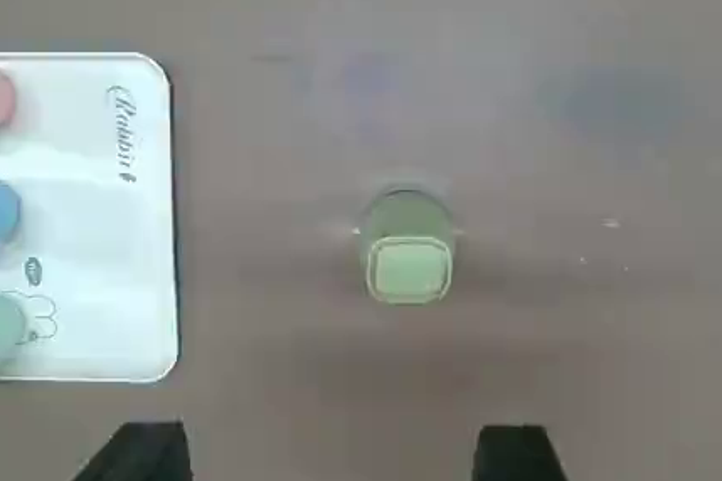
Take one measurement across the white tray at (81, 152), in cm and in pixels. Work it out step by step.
Physical span ≈ 30.5 cm
Edges: (49, 55), (61, 379)
Span in the image = sqrt((61 - 49)^2 + (379 - 55)^2) = 324 px
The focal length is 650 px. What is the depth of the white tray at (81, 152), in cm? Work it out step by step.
Distance = focal length * physical span / span in the image = 650 * 30.5 / 324 = 61.2 cm
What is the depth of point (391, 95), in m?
0.582
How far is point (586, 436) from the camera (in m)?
0.618
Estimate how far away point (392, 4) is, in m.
0.571
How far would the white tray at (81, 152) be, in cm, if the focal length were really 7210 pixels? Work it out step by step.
Distance = focal length * physical span / span in the image = 7210 * 30.5 / 324 = 678.7 cm
